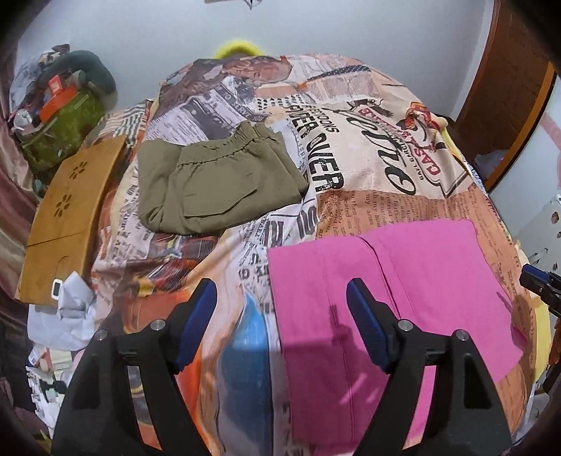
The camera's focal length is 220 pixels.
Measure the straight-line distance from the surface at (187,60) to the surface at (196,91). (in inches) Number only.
35.5
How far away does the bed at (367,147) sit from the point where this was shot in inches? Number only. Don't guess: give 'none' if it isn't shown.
12.3
